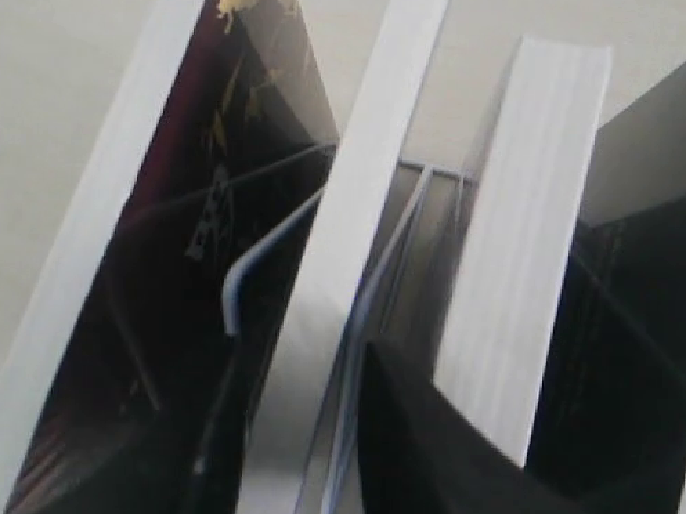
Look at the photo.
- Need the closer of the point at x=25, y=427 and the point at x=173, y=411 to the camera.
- the point at x=173, y=411
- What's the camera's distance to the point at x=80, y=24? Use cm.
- 38 cm
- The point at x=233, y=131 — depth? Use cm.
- 17 cm
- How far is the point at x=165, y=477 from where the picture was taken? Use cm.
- 8 cm
